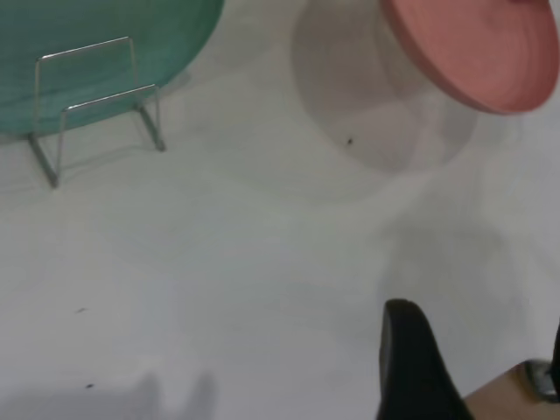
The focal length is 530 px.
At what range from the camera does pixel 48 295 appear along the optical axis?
1.221 feet

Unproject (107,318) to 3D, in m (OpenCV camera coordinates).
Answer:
(-0.126, 0.072, 0.379)

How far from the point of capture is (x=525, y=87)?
1.451 feet

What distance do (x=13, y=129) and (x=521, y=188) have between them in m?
0.450

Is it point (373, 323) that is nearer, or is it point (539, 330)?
point (373, 323)

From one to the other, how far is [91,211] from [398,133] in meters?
0.282

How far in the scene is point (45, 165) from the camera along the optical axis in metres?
0.396

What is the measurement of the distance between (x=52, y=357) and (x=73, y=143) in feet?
0.515

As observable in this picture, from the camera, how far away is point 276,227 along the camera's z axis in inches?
17.33

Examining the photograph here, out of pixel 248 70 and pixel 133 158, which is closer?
pixel 133 158

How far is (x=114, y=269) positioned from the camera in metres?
0.391

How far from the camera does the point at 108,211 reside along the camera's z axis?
1.318ft

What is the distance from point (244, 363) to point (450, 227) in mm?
228

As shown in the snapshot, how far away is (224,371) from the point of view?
15.52 inches

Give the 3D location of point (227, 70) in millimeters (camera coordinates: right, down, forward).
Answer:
(-51, -127, 468)

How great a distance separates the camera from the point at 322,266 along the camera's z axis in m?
0.443

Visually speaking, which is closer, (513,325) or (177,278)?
(177,278)

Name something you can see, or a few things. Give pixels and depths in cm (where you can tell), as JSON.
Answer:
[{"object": "plate", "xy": [476, 48]}, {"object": "rack", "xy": [97, 97], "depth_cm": 40.5}]
